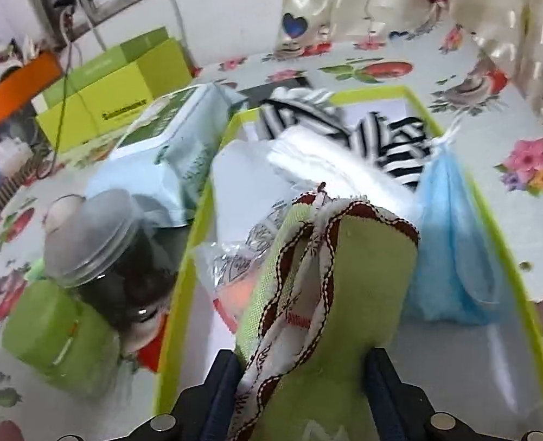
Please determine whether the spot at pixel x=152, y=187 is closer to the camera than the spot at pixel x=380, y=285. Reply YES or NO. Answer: NO
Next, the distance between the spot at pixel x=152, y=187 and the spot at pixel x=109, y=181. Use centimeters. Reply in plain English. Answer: The distance separating the spot at pixel x=152, y=187 and the spot at pixel x=109, y=181 is roughly 4.6 centimetres.
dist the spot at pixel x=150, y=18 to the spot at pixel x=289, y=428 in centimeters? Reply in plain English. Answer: The spot at pixel x=150, y=18 and the spot at pixel x=289, y=428 are 70.1 centimetres apart.
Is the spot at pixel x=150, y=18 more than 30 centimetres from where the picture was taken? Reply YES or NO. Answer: YES
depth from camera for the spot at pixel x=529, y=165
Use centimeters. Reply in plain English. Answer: From where the picture was taken, the spot at pixel x=529, y=165 is about 18.0 centimetres away.
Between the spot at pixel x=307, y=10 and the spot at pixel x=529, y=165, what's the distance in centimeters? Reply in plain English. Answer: From the spot at pixel x=307, y=10 to the spot at pixel x=529, y=165 it is 42.5 centimetres.
